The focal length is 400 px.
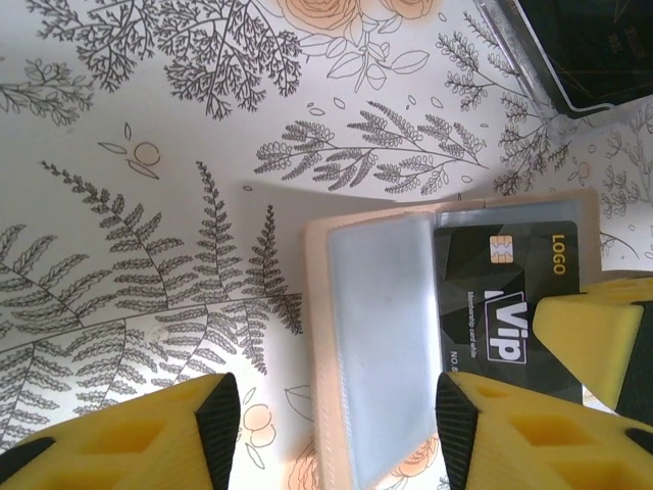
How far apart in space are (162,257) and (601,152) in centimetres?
23.7

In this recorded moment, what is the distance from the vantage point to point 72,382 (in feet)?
0.395

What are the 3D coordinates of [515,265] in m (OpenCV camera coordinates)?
(0.073, 0.008, 0.155)

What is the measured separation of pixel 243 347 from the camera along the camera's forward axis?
14.3cm

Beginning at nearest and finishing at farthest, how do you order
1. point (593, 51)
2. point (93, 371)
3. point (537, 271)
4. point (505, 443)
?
point (505, 443) < point (93, 371) < point (537, 271) < point (593, 51)

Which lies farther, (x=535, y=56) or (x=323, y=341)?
(x=535, y=56)

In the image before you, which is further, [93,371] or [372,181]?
[372,181]

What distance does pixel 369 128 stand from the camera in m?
0.159

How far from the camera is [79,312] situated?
12.0 cm

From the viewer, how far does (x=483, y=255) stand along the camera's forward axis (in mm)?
161

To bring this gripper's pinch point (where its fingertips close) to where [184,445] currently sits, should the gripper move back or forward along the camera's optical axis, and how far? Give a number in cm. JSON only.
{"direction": "back", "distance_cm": 3.1}

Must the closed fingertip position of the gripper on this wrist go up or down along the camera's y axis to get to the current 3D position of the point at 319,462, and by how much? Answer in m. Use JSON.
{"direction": "down", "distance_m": 0.050}

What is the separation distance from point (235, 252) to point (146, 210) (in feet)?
0.104

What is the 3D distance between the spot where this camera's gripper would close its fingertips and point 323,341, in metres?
0.051

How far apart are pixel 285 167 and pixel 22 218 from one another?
0.267 feet

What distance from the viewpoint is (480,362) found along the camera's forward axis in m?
0.165

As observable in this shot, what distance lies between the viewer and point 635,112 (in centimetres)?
23.6

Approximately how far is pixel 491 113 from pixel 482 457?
6.40 inches

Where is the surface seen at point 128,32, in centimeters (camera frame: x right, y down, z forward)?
(-6.2, -6.6, 12.1)

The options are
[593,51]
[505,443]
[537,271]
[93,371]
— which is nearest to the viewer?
[505,443]

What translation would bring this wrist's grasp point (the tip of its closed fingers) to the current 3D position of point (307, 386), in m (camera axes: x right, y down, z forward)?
(-0.011, 0.020, 0.061)

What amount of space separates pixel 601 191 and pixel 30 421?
28.1 centimetres

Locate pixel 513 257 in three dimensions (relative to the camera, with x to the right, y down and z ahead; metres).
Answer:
(0.072, 0.005, 0.155)

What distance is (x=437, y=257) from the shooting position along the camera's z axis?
170mm

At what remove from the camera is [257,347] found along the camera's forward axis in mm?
145
